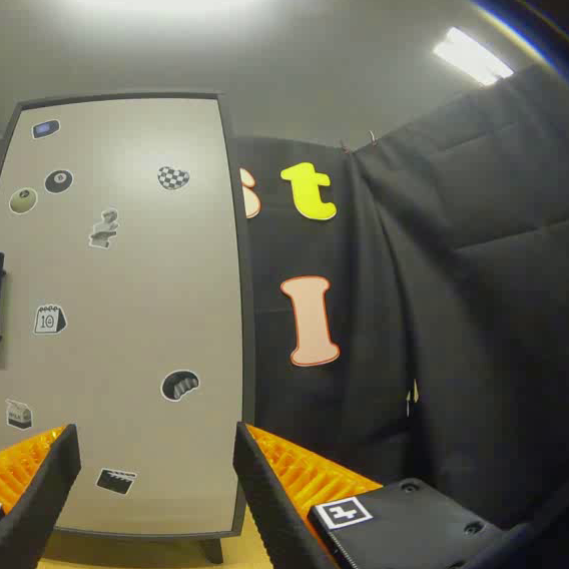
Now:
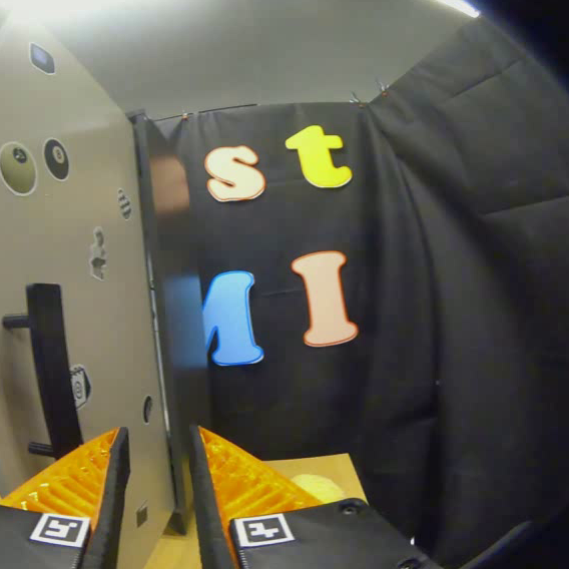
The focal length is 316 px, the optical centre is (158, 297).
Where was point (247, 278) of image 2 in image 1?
hidden
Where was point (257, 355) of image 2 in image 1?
hidden
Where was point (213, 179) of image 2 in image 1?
hidden
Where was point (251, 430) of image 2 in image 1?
hidden
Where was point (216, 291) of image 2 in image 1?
hidden
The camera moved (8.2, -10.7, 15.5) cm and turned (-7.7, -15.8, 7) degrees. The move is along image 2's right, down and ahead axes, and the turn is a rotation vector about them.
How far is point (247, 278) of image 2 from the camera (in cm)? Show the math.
Same point in image 1: hidden, so can't triangulate
Depth by eye ≈ 83.4 cm
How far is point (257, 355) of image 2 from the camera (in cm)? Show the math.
Same point in image 1: hidden, so can't triangulate
Depth by eye ≈ 79.6 cm
